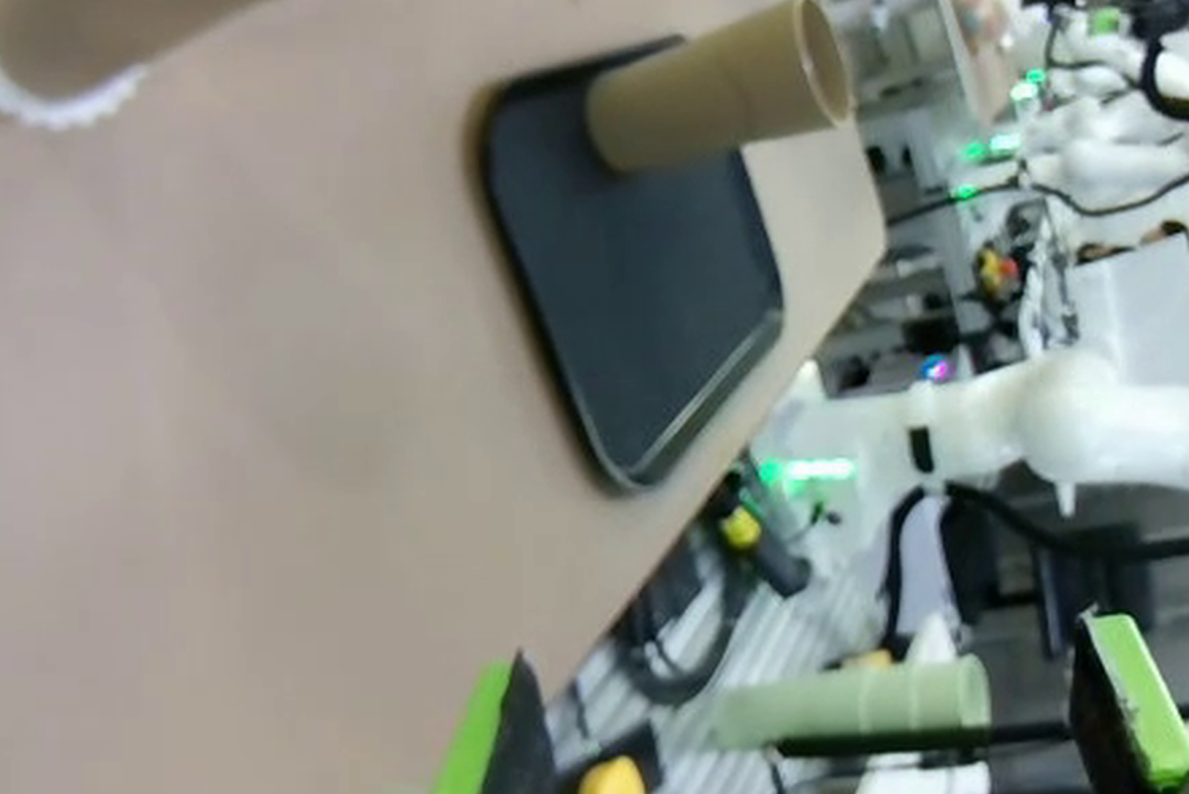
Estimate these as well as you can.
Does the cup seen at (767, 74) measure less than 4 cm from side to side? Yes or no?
No
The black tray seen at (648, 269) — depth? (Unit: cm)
66.0 cm
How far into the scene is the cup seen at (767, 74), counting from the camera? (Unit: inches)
22.1 in
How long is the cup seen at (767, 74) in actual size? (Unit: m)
0.168 m
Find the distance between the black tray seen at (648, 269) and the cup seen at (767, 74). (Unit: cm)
16.7 cm
